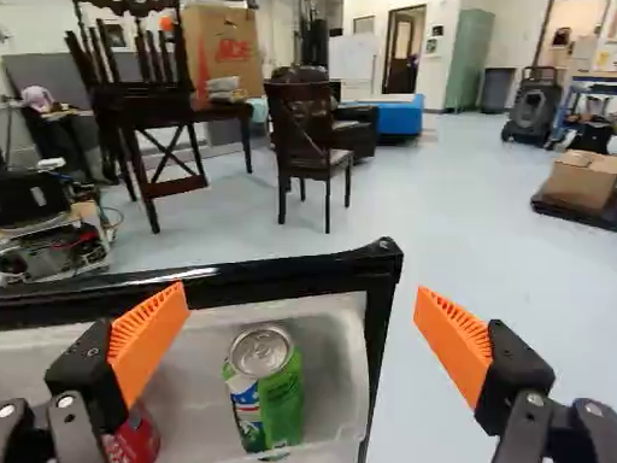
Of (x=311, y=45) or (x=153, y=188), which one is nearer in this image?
(x=153, y=188)

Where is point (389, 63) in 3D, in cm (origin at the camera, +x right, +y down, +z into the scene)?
(190.4, -393.8, 665.9)

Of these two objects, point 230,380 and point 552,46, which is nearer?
point 230,380

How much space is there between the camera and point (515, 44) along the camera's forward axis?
5621mm

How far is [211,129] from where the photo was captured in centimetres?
356.4

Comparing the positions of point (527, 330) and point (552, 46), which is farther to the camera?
point (552, 46)

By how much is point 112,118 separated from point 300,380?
201.5 centimetres

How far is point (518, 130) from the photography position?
12.392ft

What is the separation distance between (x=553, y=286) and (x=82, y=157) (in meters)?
3.403

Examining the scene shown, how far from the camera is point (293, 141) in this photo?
182.5 cm

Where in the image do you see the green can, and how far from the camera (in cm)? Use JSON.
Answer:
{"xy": [270, 397], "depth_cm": 22.2}

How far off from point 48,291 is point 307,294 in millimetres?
209

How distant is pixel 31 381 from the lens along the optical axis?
259 mm

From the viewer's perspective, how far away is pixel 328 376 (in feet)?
0.969

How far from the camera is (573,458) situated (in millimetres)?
101

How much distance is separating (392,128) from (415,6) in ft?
12.511

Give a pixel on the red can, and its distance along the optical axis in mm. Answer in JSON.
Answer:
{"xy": [133, 443], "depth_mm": 240}

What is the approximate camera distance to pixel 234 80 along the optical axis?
1.952m

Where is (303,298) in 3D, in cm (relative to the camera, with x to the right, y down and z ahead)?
(-0.5, 6.0, 25.9)
